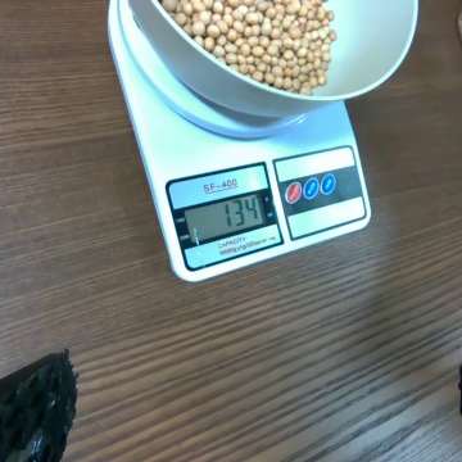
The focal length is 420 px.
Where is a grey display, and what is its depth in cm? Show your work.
Location: (227, 217)
Edge pixels: (189, 227), (262, 207)
Size in the image = √((262 - 189)² + (227 - 207)²) = 76 px
Actual size ≈ 4.9 cm
Distance from the camera = focal length × actual size / size in the image = 420 × 4.9 / 76 = 27.1 cm
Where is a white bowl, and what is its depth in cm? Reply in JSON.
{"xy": [375, 25], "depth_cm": 25.8}
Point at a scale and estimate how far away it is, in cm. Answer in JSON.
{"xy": [258, 181], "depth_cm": 27.0}
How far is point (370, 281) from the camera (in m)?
0.321
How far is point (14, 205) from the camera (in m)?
0.227
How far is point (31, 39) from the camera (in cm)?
24.4
